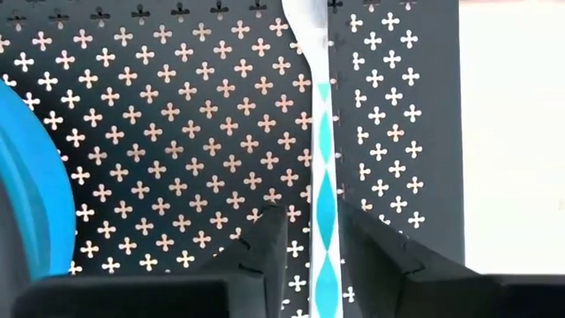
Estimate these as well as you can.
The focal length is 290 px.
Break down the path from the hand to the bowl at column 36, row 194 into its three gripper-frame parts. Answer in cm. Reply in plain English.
For the jaws to reach the bowl at column 36, row 194, they need to travel 8.6 centimetres left, 1.6 centimetres up and 1.9 centimetres back.
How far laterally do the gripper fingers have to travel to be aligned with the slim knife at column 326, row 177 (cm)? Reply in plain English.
Seen from the wrist camera, the slim knife at column 326, row 177 is offset from the fingertips by 0.7 centimetres right.
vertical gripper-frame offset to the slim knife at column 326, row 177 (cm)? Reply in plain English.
In the gripper frame, the vertical correction needed to align with the slim knife at column 326, row 177 is 0.9 centimetres up.
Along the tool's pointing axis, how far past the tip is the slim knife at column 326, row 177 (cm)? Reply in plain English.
The remaining forward travel before the fingers are even with the slim knife at column 326, row 177 is 1.3 centimetres.
